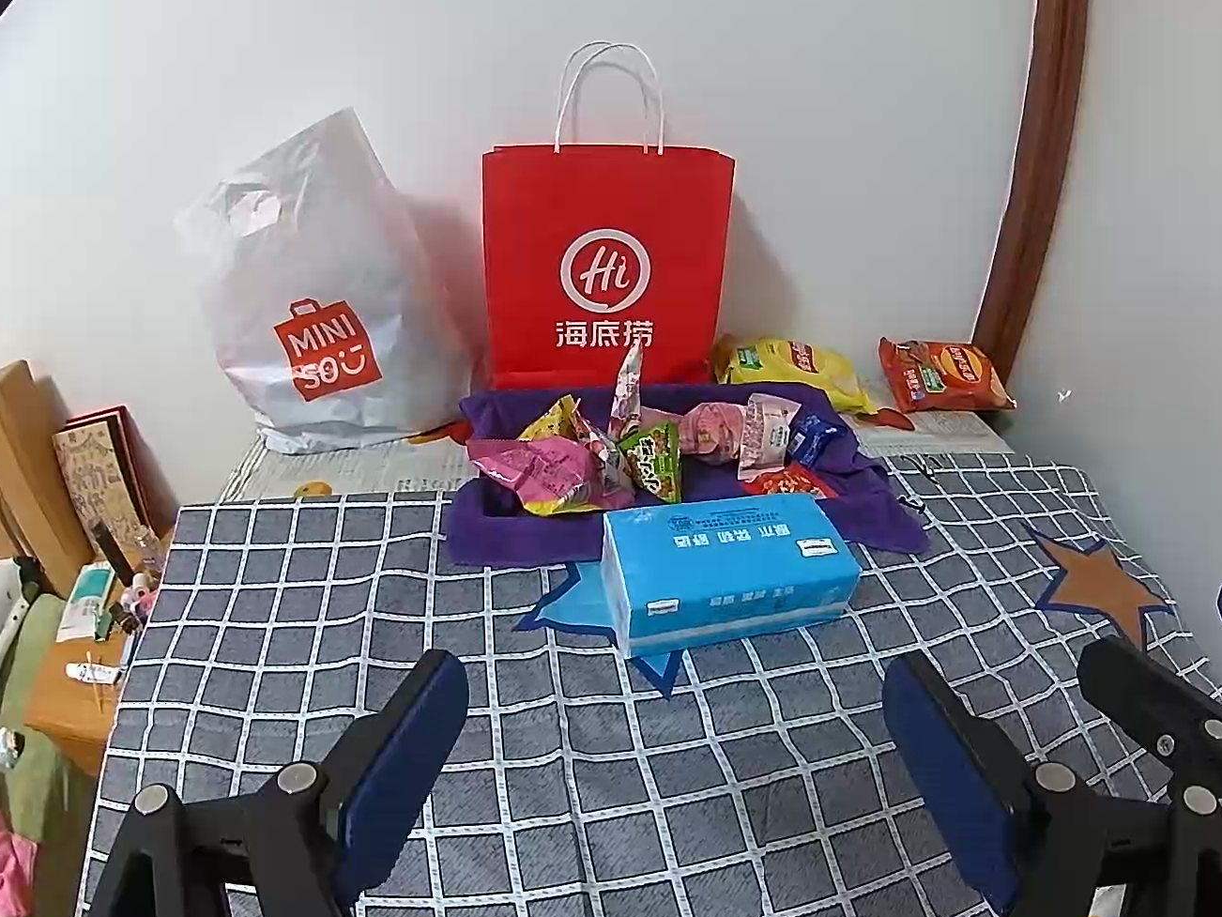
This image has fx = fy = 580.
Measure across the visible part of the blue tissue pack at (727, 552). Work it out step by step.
True span ≈ 9.3 cm
Edge pixels: (719, 500), (740, 636)
Apparent span = √((740 - 719)² + (636 - 500)²) = 138 px
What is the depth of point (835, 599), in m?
0.375
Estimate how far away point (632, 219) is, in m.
0.483
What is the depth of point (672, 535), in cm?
36.6
